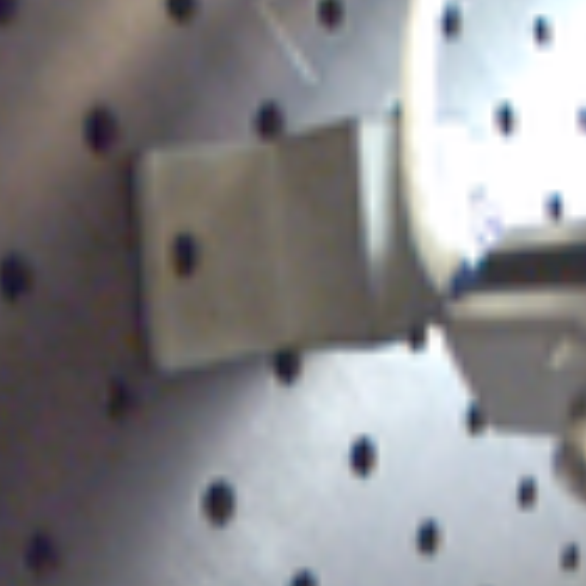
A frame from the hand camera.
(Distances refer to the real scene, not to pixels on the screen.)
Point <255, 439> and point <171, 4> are 3 inches apart.
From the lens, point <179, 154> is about 6 inches away.
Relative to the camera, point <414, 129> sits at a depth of 6 inches.
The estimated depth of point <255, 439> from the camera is 7 inches.
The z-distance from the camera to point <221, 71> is 6 inches.
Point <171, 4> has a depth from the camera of 7 inches.
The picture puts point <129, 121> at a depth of 6 inches.
